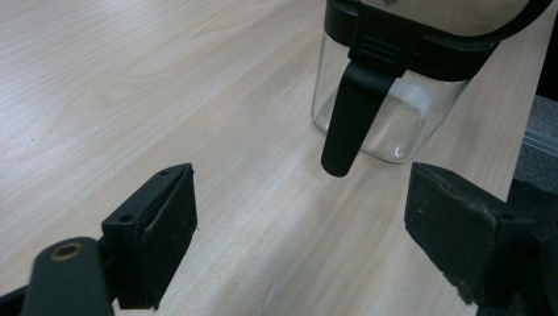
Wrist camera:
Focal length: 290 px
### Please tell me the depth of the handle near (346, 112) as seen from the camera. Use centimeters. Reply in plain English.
Approximately 12.3 centimetres.

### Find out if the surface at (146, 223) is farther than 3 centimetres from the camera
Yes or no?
Yes

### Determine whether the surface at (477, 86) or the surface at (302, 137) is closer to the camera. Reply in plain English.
The surface at (302, 137) is nearer.

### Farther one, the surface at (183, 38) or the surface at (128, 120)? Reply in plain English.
The surface at (183, 38) lies farther out.

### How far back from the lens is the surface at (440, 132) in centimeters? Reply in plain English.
That's 19.5 centimetres.

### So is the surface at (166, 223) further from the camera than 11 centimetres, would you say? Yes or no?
No

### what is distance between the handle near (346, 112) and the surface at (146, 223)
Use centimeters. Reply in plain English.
8.9 centimetres

